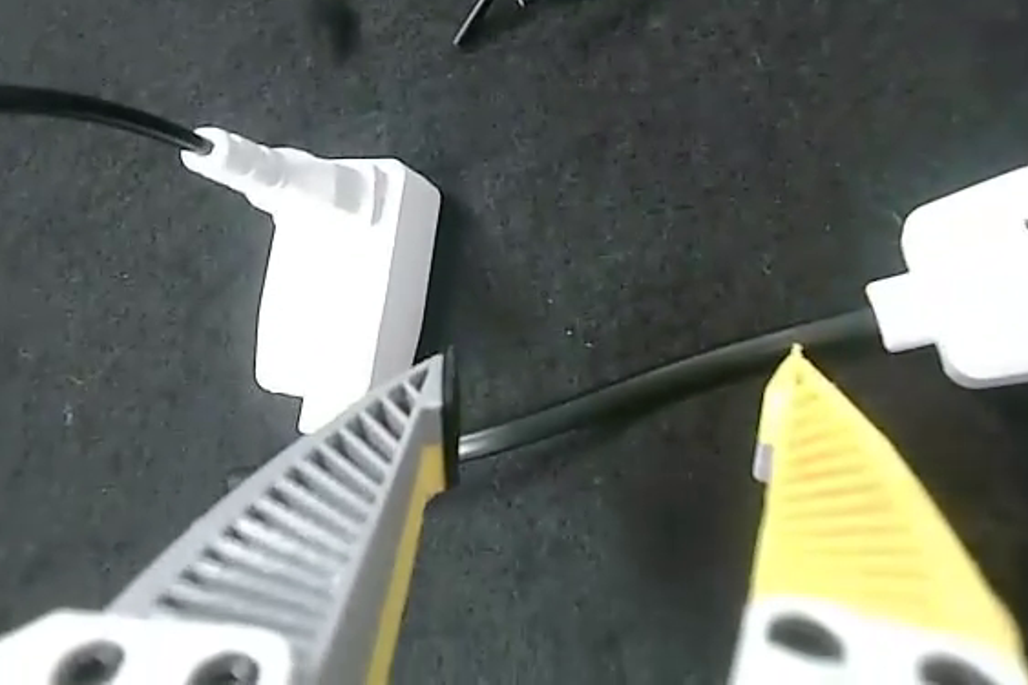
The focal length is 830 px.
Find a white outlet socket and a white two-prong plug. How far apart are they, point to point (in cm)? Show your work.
White outlet socket: pixel (1017, 282), depth ≈ 11.9 cm
White two-prong plug: pixel (342, 285), depth ≈ 16.1 cm
Difference in the image plane ≈ 10.4 cm
Depth difference = 16.1 − 11.9 = 4.2 cm
Distance = √(difference in the image plane² + depth difference²) = √(10.4² + 4.2²) = 11.2 cm
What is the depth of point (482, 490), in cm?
15.8
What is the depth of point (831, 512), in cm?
9.8
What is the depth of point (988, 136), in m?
0.143
